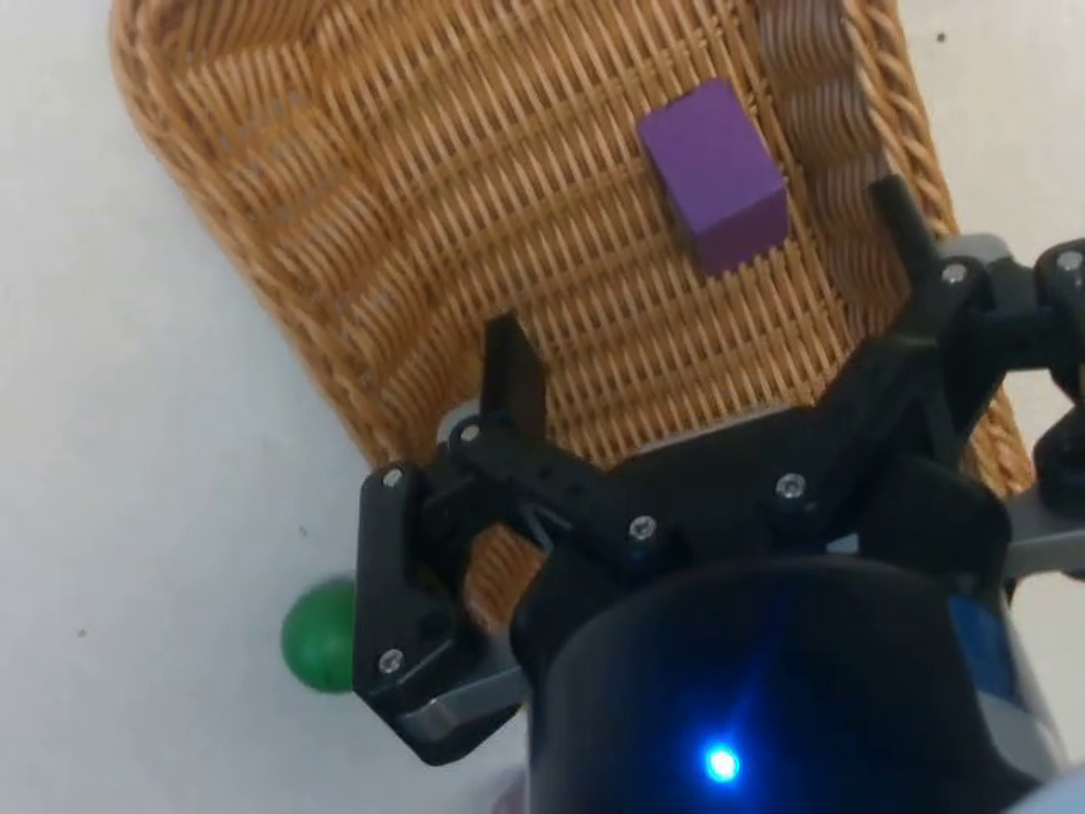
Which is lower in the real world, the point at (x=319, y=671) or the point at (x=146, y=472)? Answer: It's the point at (x=146, y=472).
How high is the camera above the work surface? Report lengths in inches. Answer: The camera is at 13.5 in.
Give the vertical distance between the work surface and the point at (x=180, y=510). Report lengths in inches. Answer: Its height is 0.0 in.
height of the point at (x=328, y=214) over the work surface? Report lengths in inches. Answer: Its height is 1.3 in.
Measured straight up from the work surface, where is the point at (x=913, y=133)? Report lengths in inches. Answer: It's 2.3 in up.
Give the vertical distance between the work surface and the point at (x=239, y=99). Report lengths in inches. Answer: Its height is 1.5 in.
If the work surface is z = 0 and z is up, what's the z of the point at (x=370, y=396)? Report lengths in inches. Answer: Its height is 2.2 in.
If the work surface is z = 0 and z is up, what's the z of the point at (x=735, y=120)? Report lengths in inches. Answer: Its height is 1.3 in.
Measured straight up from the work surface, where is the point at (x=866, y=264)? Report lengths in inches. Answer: Its height is 1.3 in.
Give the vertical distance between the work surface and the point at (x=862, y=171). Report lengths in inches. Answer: It's 1.7 in up.
